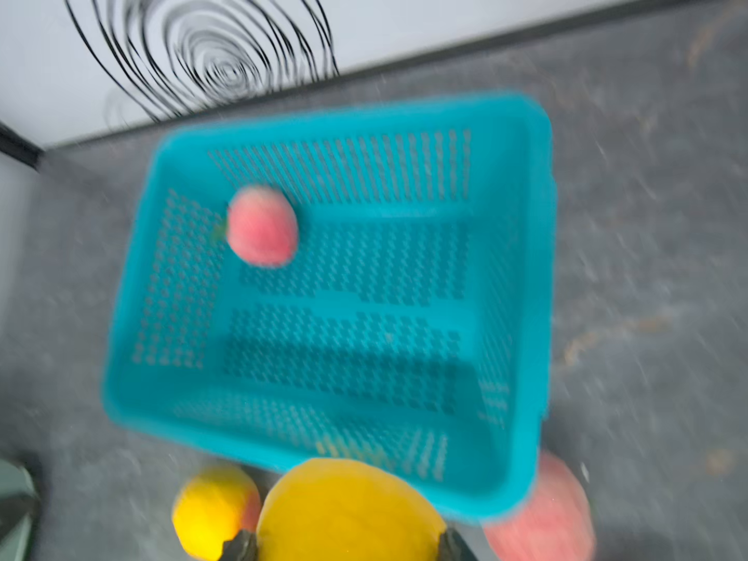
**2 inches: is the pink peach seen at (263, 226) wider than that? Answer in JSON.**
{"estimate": true}

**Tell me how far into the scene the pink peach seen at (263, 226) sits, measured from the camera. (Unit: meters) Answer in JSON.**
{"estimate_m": 0.339}

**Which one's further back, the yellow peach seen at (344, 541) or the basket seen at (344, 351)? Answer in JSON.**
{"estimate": "basket"}

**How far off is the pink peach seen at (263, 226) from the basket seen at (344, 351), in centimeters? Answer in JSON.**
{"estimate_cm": 14.1}

